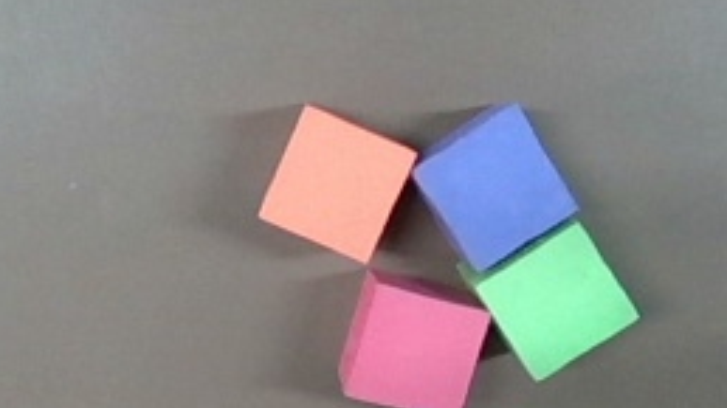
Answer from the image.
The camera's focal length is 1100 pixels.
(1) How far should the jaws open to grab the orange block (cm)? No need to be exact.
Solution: Roughly 6 centimeters
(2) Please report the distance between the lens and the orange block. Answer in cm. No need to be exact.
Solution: Roughly 53 centimeters
